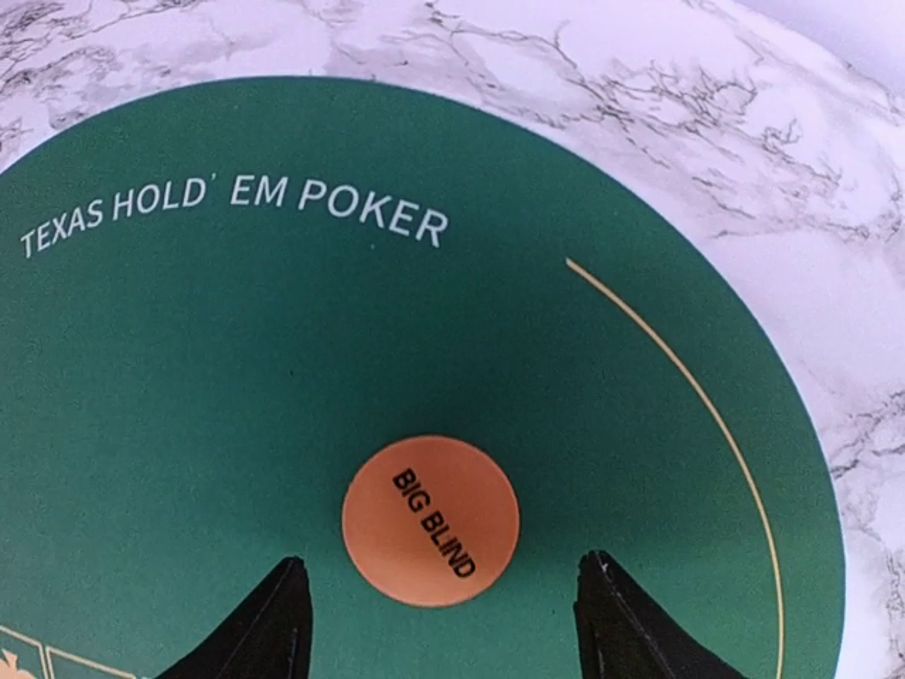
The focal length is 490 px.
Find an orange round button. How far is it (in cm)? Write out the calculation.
Location: (431, 505)
Edges: (342, 521), (518, 521)
Size in pixels = 518 - 342 = 176 px
Actual size ≈ 4.9 cm
Depth = focal length · actual size / size in pixels = 490 · 4.9 / 176 = 13.6 cm
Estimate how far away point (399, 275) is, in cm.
14.2
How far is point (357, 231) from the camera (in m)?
0.144
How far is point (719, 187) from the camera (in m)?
0.156
